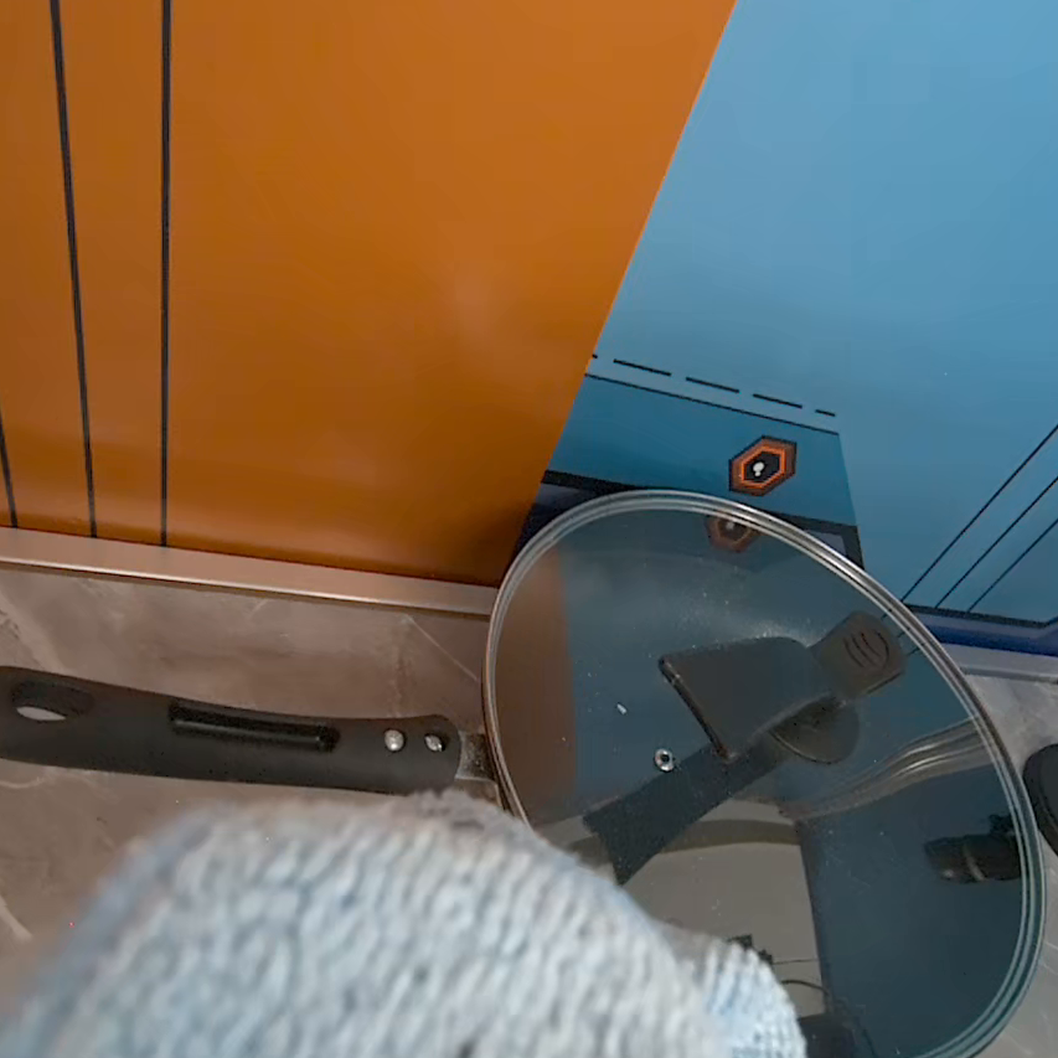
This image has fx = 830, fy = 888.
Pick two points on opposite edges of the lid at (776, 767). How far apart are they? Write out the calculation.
Real size: about 31.5 cm
Edge pixels: (526, 546), (1024, 986)
Apparent size = sqrt((1024 - 526)^2 + (986 - 546)^2) = 665 px
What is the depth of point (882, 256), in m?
0.42
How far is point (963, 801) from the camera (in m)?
0.47
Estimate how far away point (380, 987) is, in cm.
6.6
